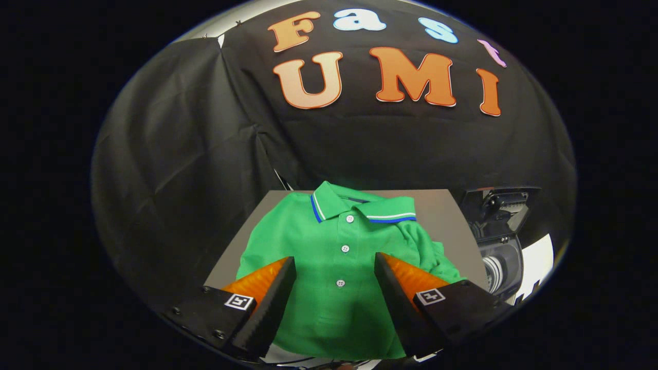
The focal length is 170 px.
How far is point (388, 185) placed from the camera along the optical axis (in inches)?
39.09

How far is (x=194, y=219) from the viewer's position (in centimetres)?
59.4

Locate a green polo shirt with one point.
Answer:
(342, 267)

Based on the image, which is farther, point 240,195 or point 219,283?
point 240,195

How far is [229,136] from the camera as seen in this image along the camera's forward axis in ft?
2.34

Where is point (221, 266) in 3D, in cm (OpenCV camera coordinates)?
(-18.7, 14.2, 20.8)

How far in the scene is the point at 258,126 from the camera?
2.744 feet

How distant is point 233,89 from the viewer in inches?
24.88

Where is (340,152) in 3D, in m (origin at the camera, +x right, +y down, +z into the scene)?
(0.035, -0.253, 0.909)

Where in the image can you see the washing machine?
(501, 246)

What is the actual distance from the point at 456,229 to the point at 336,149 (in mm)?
781

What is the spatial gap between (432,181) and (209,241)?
1320 millimetres

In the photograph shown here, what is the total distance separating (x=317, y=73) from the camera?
0.60m

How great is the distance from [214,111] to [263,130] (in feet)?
1.11

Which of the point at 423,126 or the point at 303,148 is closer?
the point at 423,126

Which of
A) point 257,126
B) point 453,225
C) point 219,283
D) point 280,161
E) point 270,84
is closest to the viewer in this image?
point 219,283

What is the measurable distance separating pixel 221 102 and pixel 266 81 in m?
0.27

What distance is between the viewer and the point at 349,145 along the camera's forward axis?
2.834ft

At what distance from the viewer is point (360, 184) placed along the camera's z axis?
104.2cm
